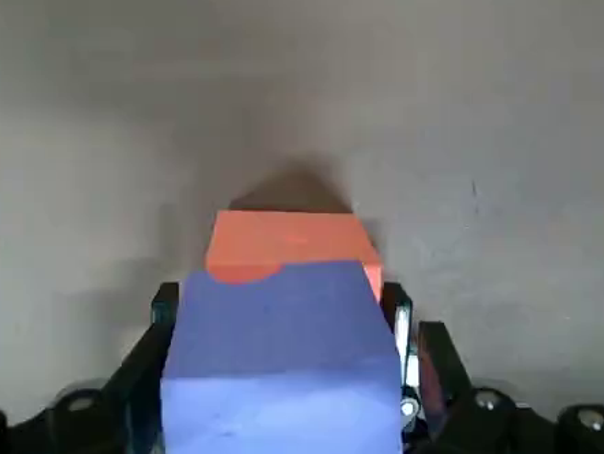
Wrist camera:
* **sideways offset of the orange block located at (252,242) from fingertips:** Left 0.020 m
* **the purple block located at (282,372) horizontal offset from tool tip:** Left 0.002 m
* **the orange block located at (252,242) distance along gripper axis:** 0.035 m
